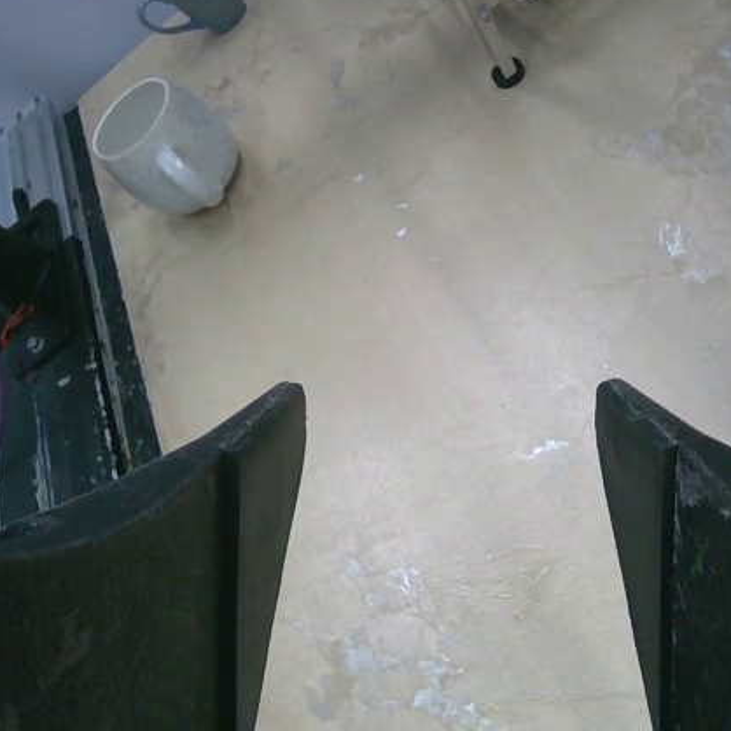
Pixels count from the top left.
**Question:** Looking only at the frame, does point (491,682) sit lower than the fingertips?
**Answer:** yes

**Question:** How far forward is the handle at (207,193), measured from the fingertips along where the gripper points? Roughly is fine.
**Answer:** 32 centimetres

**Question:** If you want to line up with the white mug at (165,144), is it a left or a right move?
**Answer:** left

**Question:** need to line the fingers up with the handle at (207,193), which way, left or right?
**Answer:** left

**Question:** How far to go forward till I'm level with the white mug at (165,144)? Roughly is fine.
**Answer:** 34 centimetres

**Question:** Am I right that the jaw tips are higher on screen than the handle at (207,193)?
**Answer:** no

